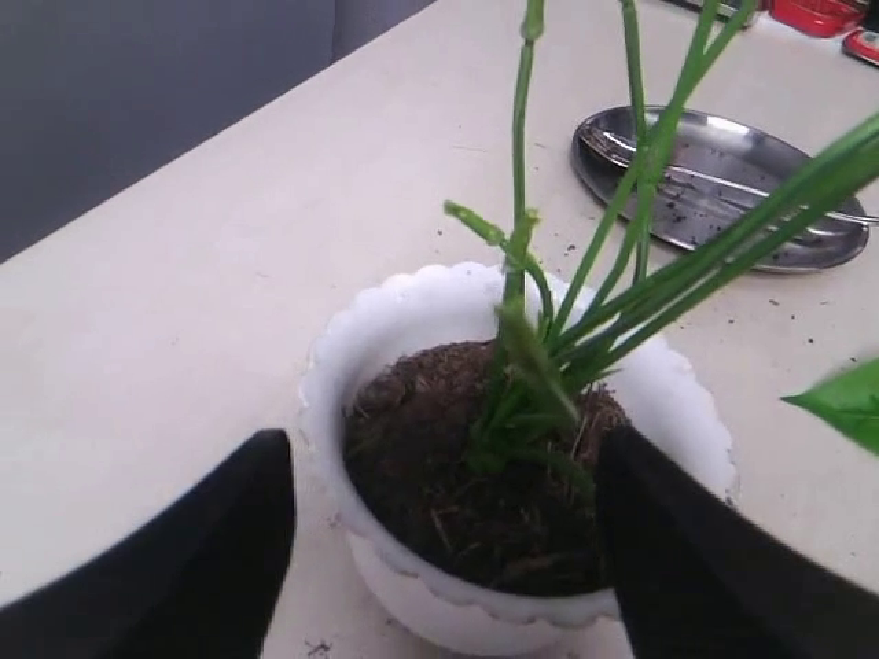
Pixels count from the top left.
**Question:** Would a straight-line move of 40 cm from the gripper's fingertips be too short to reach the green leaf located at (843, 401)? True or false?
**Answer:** False.

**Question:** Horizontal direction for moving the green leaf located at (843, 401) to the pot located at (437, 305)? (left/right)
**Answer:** left

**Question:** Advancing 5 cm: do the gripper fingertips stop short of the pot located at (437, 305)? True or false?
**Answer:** True.

